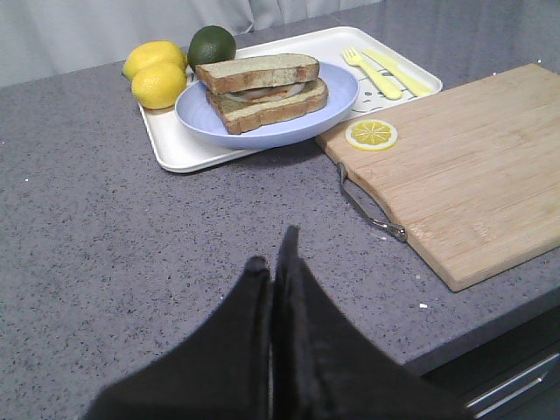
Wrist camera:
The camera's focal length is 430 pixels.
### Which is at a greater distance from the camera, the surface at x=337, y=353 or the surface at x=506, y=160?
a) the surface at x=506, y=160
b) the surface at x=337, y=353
a)

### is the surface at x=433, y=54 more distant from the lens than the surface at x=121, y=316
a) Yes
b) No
a)

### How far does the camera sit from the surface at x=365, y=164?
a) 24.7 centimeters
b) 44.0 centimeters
b)

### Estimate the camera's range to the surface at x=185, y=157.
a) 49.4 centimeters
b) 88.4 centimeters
a)

